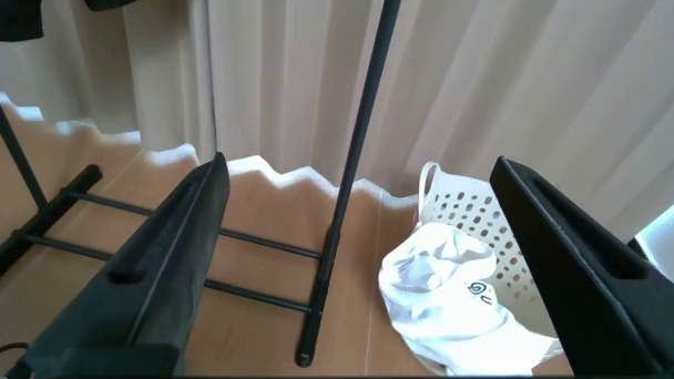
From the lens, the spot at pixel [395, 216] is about 121 cm away.
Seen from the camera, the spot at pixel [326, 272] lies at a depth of 89 cm.
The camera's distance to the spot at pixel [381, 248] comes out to 110 cm.
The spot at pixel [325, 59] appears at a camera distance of 99 cm.
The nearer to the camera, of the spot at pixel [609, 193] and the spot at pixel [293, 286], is the spot at pixel [293, 286].
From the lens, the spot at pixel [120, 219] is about 99 cm away.
